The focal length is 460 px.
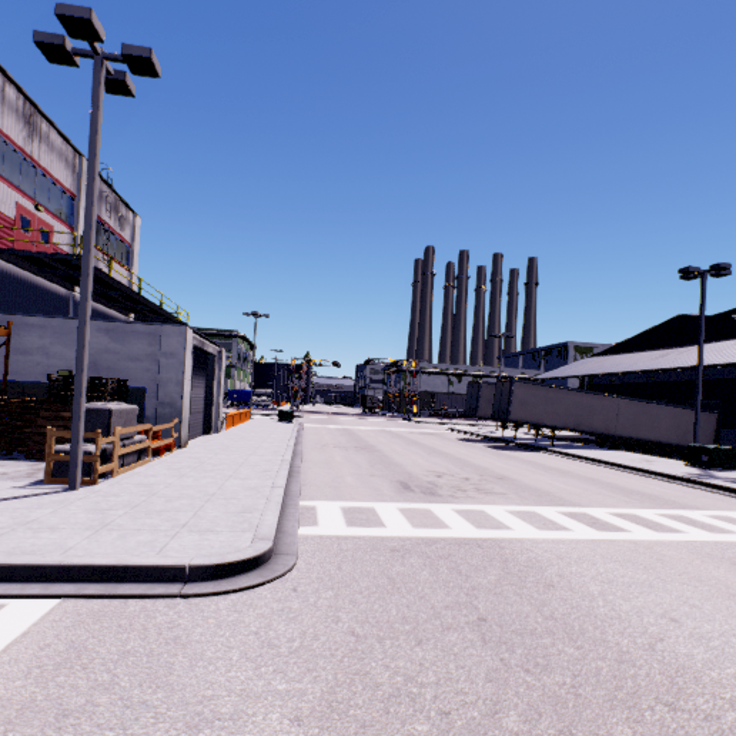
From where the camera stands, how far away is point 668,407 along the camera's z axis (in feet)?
104

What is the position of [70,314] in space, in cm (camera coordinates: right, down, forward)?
(-1627, -281, 2509)

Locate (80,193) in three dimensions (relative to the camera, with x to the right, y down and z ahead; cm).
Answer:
(-1579, -947, 2565)

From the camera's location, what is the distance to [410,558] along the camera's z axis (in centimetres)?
749

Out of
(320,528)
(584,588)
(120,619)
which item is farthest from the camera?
(320,528)

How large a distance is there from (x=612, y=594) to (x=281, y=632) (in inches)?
189

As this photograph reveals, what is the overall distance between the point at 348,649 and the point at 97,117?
11.9m

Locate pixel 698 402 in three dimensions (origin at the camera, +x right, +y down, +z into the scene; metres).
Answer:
(16.53, 1.85, 22.90)

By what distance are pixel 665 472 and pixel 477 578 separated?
52.9 feet

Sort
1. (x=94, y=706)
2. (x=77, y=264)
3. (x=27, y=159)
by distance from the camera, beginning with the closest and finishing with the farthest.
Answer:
(x=94, y=706), (x=77, y=264), (x=27, y=159)

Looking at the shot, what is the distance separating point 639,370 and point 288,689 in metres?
34.1

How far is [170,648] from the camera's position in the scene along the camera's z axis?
4.44m

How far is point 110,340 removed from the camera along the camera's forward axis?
707 inches

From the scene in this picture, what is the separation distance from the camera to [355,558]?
7350mm

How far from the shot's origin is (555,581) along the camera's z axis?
6.83 meters

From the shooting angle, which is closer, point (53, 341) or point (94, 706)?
point (94, 706)

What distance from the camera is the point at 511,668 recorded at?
442cm

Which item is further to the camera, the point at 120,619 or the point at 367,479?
the point at 367,479

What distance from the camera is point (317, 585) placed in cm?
618

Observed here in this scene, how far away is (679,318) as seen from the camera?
119 ft

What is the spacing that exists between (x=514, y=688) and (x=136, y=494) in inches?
344

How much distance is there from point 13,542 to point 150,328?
42.2 ft

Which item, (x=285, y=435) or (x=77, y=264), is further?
(x=285, y=435)
